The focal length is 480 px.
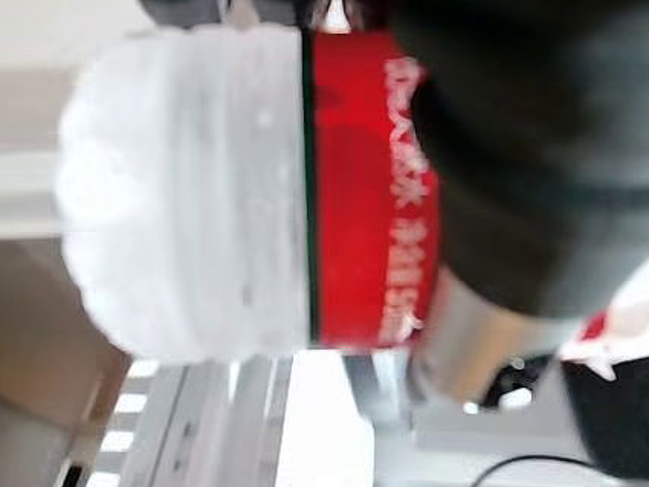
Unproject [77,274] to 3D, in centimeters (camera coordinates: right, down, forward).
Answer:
(-4.2, 0.5, 8.4)

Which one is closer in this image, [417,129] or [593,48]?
[593,48]

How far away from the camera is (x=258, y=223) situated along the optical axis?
8.0 cm

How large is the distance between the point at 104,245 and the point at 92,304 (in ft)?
0.04

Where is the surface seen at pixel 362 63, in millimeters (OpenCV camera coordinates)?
(7, -30, 81)

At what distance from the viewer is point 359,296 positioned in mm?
84

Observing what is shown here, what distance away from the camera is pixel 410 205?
78 mm

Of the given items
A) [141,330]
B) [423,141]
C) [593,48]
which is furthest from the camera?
[141,330]

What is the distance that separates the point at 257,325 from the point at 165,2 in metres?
0.06

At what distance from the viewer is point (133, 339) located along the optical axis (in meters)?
0.09

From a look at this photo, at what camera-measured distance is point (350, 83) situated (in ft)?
0.26

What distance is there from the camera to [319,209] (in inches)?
3.12

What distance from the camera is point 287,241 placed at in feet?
0.27

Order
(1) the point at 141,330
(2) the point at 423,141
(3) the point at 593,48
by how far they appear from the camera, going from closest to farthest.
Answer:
(3) the point at 593,48 < (2) the point at 423,141 < (1) the point at 141,330

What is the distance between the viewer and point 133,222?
0.08m

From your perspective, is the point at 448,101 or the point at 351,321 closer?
the point at 448,101

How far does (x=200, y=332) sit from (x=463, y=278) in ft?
0.16

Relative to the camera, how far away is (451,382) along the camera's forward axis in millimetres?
94

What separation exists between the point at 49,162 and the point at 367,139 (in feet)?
1.26

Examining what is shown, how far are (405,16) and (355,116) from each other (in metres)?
0.02

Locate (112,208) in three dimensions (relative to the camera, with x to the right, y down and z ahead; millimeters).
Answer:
(-34, -5, 80)

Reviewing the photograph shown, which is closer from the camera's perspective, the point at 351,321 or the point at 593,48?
the point at 593,48

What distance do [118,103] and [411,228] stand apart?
51 millimetres
